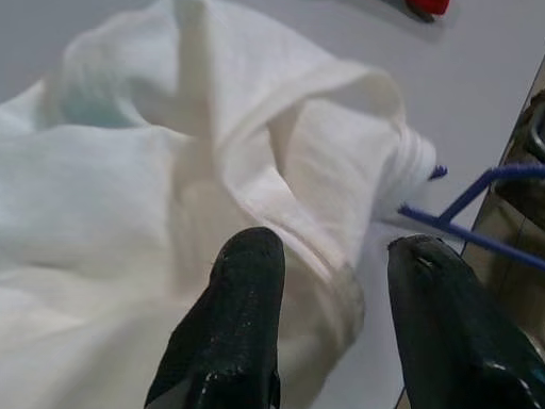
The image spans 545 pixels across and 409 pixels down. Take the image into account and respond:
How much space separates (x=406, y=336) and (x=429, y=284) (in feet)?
0.052

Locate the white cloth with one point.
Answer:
[169,174]

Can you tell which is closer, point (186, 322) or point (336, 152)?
point (186, 322)

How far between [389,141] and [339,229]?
2.06 inches

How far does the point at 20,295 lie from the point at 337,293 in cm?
10.8

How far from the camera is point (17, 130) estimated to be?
0.674 ft

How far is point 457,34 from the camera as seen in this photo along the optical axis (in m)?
0.393

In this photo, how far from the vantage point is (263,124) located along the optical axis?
149 mm

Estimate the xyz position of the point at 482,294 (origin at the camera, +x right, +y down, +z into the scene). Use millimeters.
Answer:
(35, 15, 70)

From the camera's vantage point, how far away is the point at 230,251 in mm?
85

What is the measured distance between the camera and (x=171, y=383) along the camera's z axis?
6.1 cm

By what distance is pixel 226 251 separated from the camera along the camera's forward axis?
0.086 metres

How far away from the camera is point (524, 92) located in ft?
1.185

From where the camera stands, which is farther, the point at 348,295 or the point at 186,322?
the point at 348,295

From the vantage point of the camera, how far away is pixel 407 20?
387 millimetres

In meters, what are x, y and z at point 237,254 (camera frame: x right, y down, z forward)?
(-0.006, 0.010, 0.083)

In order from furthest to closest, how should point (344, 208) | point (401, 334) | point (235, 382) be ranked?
point (344, 208) → point (401, 334) → point (235, 382)

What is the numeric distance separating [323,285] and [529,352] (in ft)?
0.167
